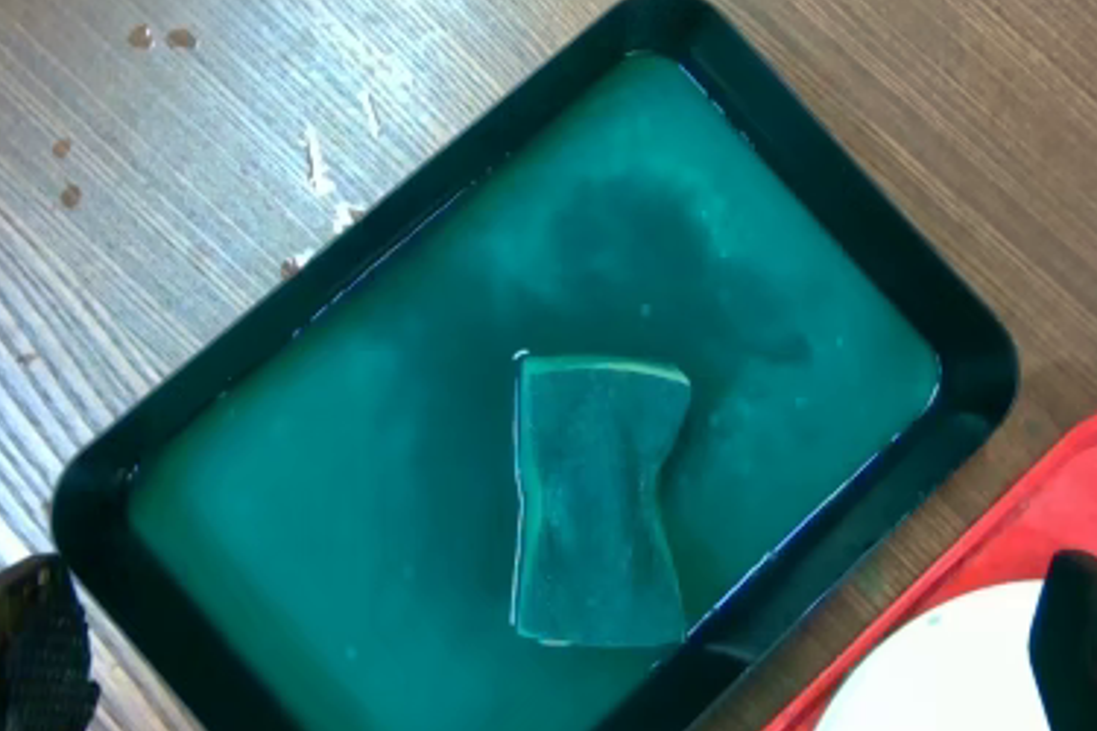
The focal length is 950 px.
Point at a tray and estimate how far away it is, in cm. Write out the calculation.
Pixel: (323, 659)
Edges: (351, 228), (732, 679)
Apparent size = √((732 - 351)² + (679 - 228)²) = 590 px
Real size ≈ 19.8 cm
Distance = focal length × real size / apparent size = 950 × 19.8 / 590 = 31.9 cm
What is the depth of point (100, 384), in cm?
33.1
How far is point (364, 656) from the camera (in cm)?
32.1
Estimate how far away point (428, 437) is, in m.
0.332
